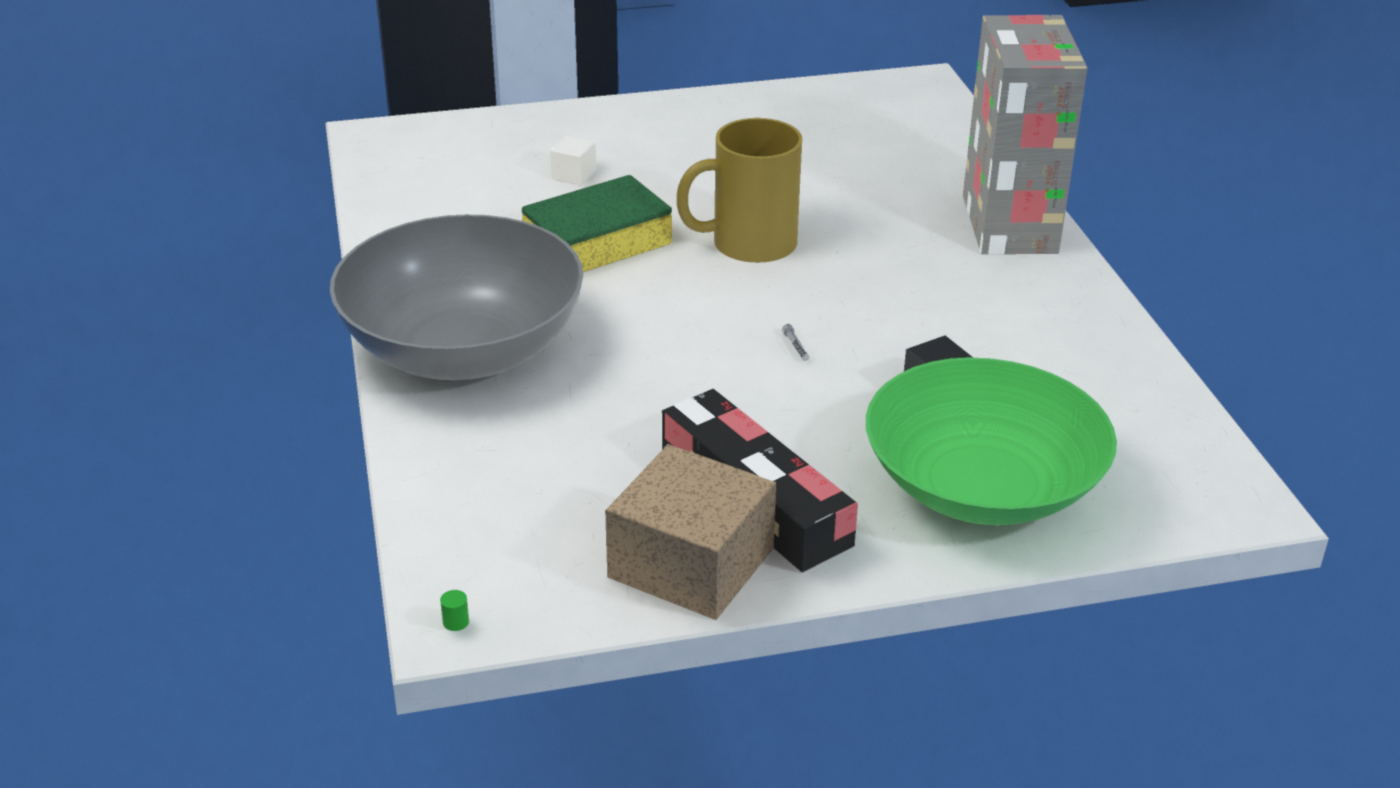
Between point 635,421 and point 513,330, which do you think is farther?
point 513,330

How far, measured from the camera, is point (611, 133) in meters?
1.64

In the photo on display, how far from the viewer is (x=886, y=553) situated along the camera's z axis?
1.15 m

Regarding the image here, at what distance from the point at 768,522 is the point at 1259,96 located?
2.46 metres

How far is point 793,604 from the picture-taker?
1.11 m

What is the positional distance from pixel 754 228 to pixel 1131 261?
1500mm

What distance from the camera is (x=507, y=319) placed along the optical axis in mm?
1367

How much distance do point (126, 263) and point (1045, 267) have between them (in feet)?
5.83

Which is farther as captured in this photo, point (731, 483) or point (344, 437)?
point (344, 437)

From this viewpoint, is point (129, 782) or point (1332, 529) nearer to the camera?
point (129, 782)

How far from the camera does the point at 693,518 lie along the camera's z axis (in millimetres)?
1087

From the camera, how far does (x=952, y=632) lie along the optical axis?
208.1 centimetres

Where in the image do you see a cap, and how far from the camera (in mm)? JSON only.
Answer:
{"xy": [454, 610], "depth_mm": 1077}

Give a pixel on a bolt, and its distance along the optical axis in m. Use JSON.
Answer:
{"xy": [795, 341], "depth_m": 1.342}

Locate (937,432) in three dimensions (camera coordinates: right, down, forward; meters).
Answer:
(0.172, 0.028, 1.243)

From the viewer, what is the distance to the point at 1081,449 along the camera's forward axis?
1205mm

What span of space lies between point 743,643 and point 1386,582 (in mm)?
1351

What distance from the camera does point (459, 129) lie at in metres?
1.64

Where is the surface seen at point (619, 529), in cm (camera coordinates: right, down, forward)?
(-5.1, 8.7, 109.7)
